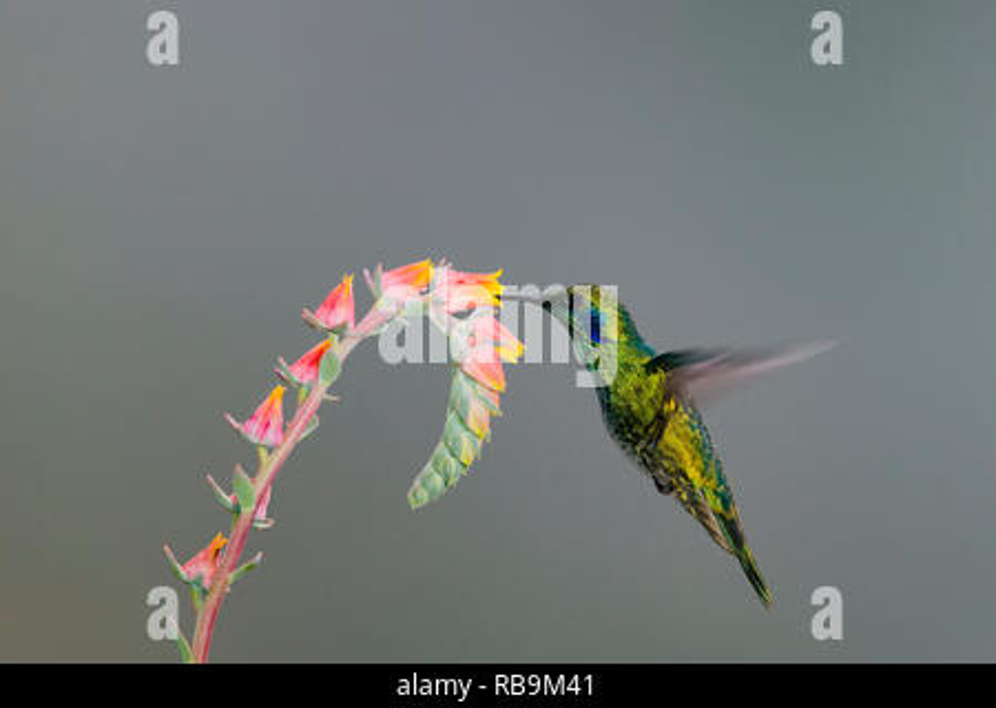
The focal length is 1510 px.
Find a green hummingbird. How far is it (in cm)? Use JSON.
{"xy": [667, 405], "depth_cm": 38.7}
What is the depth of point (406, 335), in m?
0.32
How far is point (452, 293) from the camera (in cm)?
31.5
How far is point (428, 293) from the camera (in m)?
0.32
